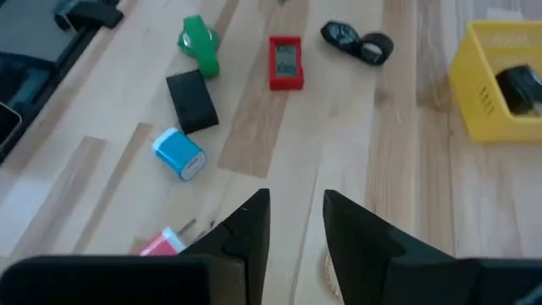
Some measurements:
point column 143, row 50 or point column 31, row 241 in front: point column 31, row 241
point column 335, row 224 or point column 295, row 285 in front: point column 335, row 224
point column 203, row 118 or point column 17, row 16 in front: point column 203, row 118
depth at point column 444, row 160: 0.259 metres
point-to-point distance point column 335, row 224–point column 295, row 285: 0.144 metres
